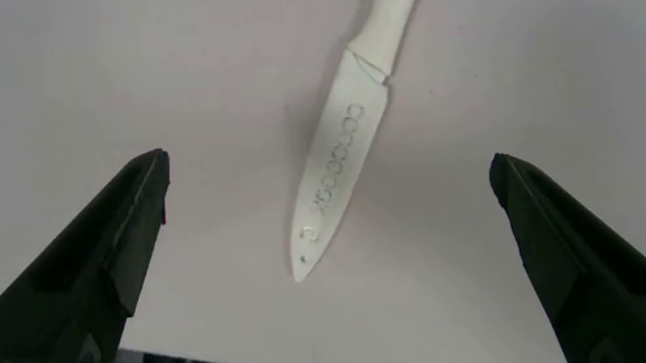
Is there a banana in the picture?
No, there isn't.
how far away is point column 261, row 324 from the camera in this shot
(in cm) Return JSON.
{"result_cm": 22.3}
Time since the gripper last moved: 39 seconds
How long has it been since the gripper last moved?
39 seconds
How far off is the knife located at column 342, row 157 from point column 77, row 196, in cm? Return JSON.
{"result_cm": 14.4}
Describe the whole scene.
A pale, mostly bare surface fills the view, with a white knife lying on it and pointing towards the bottom of the picture. The knife's handle runs off the top edge. Black gripper fingers reach in from the left and right, and a dark strip shows at the bottom left.
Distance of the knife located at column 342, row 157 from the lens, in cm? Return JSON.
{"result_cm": 21.5}
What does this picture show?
A white knife with raised markings on its blade lies on a pale surface between two black gripper fingers.
